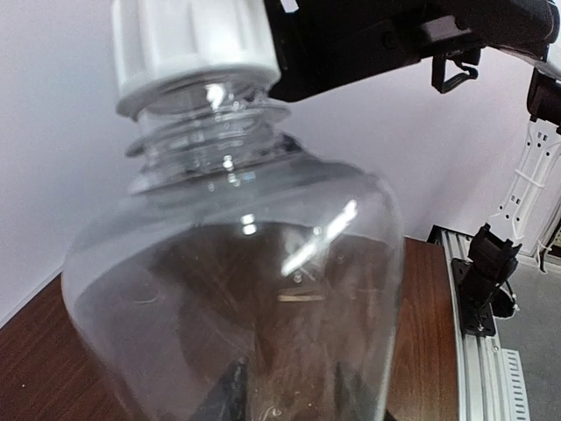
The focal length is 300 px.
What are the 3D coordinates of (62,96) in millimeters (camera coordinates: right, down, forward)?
(-408, -224, 394)

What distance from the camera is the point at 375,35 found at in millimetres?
98

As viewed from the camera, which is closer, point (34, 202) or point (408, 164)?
point (34, 202)

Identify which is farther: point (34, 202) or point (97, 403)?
point (34, 202)

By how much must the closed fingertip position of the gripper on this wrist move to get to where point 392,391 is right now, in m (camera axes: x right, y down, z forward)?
(0.136, 0.174, 0.235)

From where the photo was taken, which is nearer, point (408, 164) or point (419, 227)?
point (408, 164)

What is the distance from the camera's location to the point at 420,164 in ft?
1.984

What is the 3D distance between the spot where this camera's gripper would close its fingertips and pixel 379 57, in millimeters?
123

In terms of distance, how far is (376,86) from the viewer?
54.6 cm

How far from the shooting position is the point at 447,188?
2.012ft

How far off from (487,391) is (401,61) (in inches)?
17.75

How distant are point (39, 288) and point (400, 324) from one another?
64.2 cm

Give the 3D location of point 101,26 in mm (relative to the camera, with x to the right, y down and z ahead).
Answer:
(-369, -380, 416)

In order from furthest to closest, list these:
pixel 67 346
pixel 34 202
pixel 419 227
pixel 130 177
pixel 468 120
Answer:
pixel 419 227 > pixel 130 177 > pixel 468 120 > pixel 34 202 > pixel 67 346

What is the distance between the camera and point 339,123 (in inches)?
24.05

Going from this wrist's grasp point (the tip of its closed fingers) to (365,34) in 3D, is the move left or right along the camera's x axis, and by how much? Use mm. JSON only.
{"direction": "right", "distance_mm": 30}

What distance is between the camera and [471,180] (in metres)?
0.585

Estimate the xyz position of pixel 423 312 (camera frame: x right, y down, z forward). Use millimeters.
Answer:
(229, 157, 447)

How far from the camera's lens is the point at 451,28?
0.273ft

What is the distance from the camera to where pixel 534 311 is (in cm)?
43.4

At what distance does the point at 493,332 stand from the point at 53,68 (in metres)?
0.889

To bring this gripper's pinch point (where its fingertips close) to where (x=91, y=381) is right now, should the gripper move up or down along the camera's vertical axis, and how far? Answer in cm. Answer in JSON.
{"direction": "down", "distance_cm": 16.4}

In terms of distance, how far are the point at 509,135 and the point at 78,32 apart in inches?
35.36

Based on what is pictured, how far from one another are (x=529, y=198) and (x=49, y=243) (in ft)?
2.690

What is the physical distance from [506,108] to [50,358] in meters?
0.940

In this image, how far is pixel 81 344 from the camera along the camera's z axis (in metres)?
0.337

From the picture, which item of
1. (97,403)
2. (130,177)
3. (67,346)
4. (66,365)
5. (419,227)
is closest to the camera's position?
(97,403)
